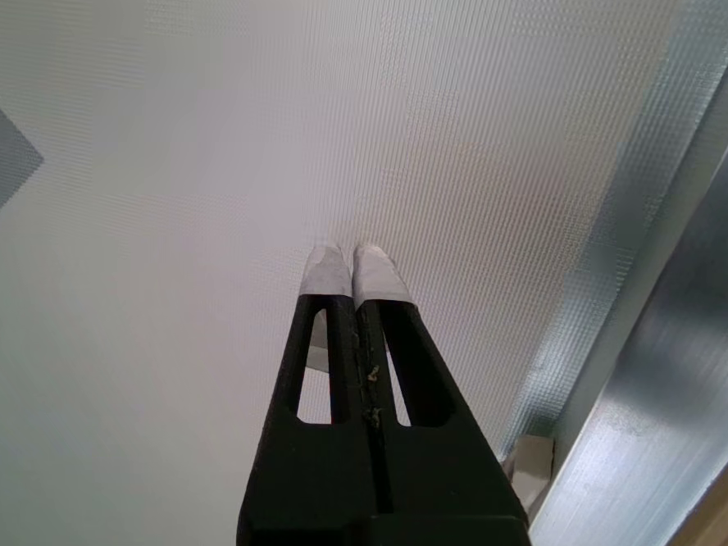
The depth of the spot at pixel x=195, y=533 is 26.0 cm.
The scene depth at the spot at pixel x=252, y=256 is 19.0 cm.
Along the camera's viewing axis, the spot at pixel x=223, y=357 is 21.1 cm out.
The distance between the lens and the door seen at x=237, y=148 is 17.6 cm.
From where the picture was taken, the spot at pixel x=660, y=101 is about 14.7 cm away.
Seen from the camera, the spot at pixel x=138, y=128 lies at a depth of 18.0 cm.
Measured from the camera, the spot at pixel x=464, y=363 is 18.8 cm away.
